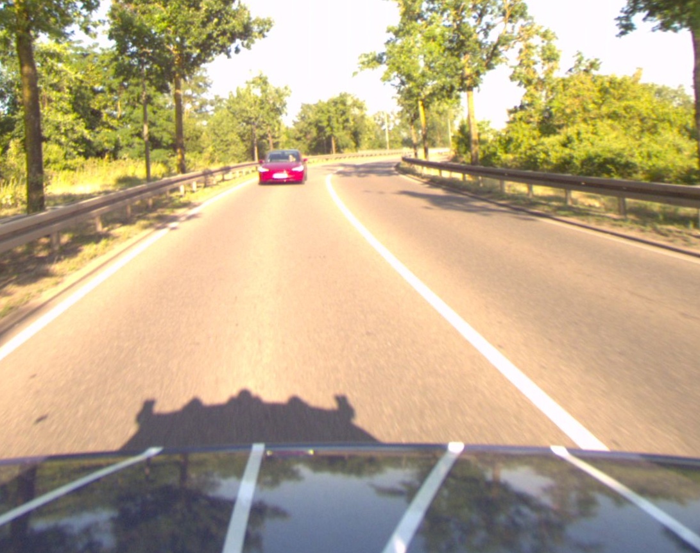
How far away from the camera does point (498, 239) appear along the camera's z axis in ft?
34.6

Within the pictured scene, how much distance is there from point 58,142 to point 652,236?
33.0m

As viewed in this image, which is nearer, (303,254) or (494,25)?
(303,254)

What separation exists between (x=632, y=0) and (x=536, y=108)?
21.8 m

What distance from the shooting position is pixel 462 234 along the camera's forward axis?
437 inches

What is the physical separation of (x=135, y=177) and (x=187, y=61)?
10.9m

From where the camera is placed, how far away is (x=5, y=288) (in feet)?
21.5

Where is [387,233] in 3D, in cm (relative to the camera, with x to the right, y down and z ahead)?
(63, -82, 1111)

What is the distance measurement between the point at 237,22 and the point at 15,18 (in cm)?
1286

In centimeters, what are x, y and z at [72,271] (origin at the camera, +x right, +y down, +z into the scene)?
(-366, -3, 739)

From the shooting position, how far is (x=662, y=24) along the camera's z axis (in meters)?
9.25

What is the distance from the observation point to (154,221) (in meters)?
12.2

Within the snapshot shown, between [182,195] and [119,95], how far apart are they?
34.6 meters

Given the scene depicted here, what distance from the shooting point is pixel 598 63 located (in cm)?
3582

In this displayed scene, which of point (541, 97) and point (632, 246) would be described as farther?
point (541, 97)

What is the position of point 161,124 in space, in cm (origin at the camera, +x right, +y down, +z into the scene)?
(-1661, -1296, 4804)

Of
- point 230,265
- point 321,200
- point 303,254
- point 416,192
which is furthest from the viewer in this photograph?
point 416,192

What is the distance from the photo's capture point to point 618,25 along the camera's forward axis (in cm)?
1012

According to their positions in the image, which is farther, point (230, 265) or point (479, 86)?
point (479, 86)

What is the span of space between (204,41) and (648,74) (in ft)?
60.6

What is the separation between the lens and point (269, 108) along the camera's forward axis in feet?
145

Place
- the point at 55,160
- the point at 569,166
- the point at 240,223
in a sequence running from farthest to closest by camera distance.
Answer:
the point at 55,160, the point at 569,166, the point at 240,223

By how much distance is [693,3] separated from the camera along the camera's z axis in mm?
9239
